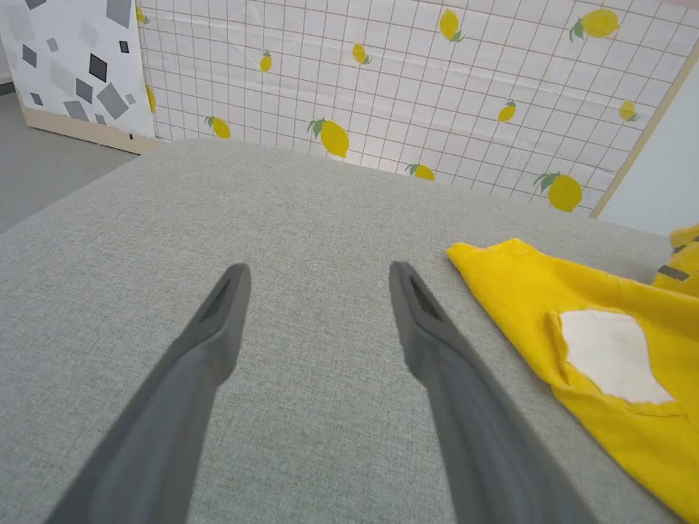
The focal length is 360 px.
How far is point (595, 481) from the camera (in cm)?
16.6
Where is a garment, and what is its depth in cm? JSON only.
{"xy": [643, 363], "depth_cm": 20.7}
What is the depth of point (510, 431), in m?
0.06
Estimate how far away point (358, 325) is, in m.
0.23
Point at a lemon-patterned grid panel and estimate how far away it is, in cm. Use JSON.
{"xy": [424, 94], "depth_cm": 81.4}
